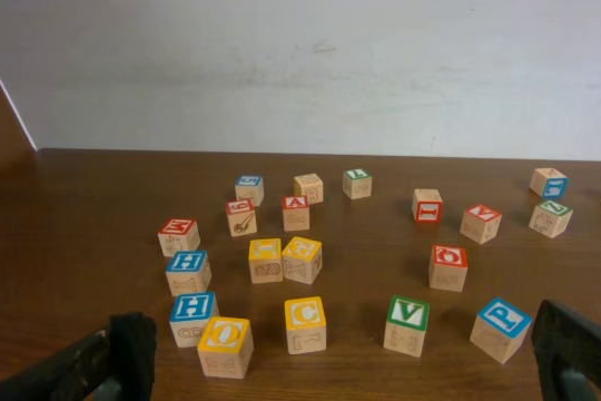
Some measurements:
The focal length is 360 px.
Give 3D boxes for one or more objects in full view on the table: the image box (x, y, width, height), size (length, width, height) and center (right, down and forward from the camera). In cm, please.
1. wooden alphabet block: [197, 316, 57, 63], [3.5, 2.9, 3.1], [-5.2, 11.2, 27.4] cm
2. wooden alphabet block: [383, 295, 47, 63], [2.9, 2.9, 3.1], [8.5, 10.1, 28.3] cm
3. wooden alphabet block: [285, 296, 41, 58], [2.9, 2.8, 3.1], [0.4, 10.1, 29.0] cm

